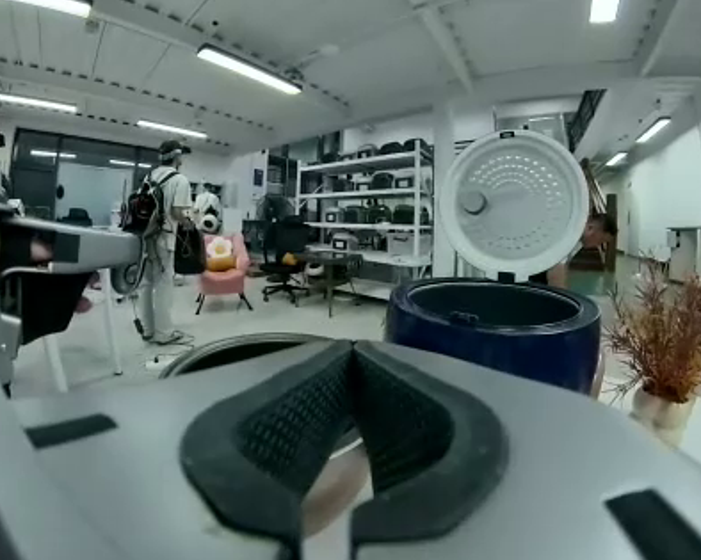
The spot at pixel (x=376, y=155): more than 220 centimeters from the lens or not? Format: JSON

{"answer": true}

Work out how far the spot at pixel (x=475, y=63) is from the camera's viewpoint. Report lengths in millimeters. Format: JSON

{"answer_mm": 2129}

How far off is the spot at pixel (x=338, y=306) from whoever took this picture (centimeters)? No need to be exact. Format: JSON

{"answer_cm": 335}

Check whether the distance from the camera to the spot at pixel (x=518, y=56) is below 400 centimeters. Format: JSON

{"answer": true}

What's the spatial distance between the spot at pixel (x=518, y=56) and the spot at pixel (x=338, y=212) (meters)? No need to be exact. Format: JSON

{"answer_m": 2.96}

